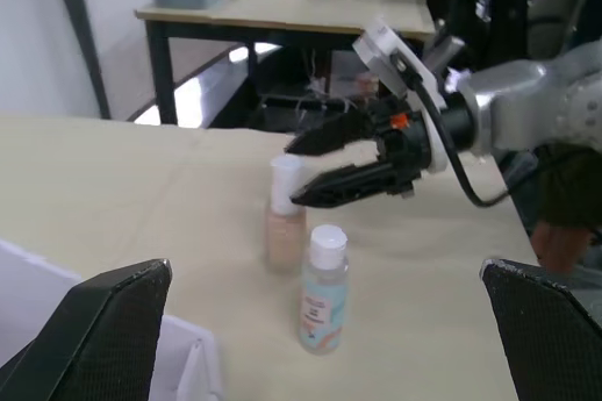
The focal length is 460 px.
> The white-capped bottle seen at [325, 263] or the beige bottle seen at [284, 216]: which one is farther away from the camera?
the beige bottle
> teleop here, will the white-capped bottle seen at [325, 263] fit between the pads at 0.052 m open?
yes
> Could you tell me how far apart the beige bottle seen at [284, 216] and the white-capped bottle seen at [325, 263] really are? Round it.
9 cm
